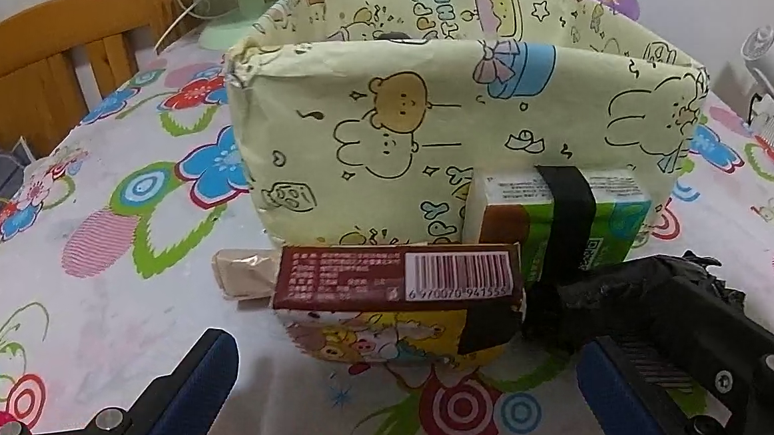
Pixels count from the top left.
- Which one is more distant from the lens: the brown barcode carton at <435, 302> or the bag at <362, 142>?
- the bag
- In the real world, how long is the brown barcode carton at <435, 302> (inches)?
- It comes to about 2.8 in.
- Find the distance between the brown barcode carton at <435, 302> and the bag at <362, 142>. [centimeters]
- 6.5 cm or so.
